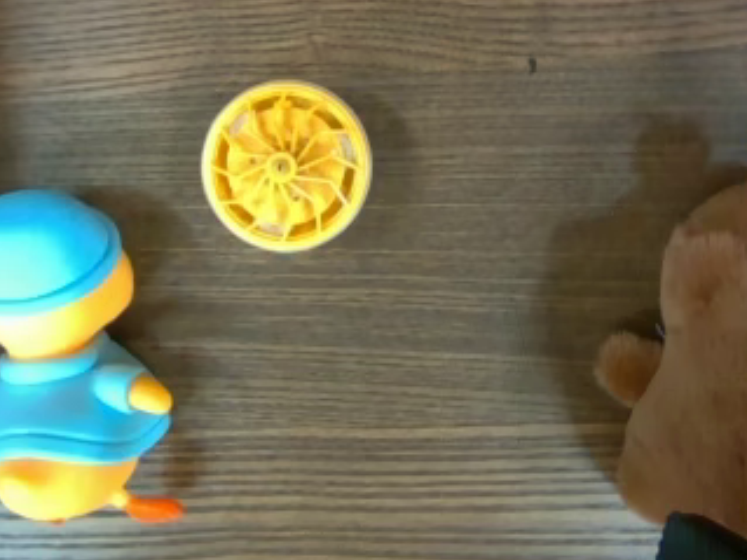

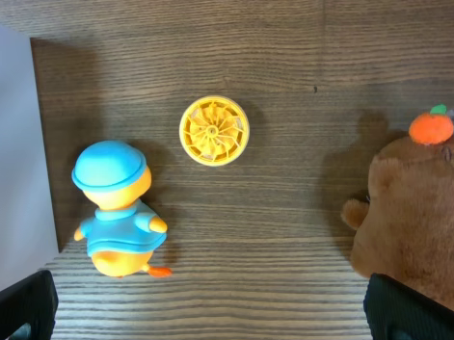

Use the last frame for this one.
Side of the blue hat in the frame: left.
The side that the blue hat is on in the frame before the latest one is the left.
